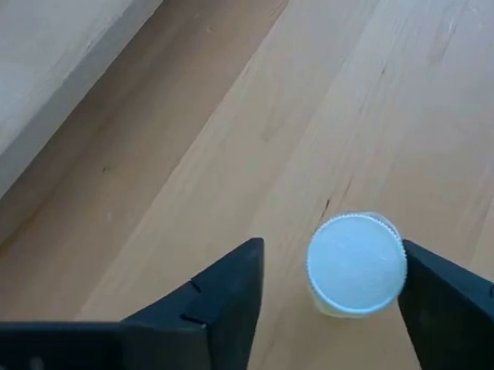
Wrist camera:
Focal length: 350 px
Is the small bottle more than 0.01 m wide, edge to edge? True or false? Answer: true
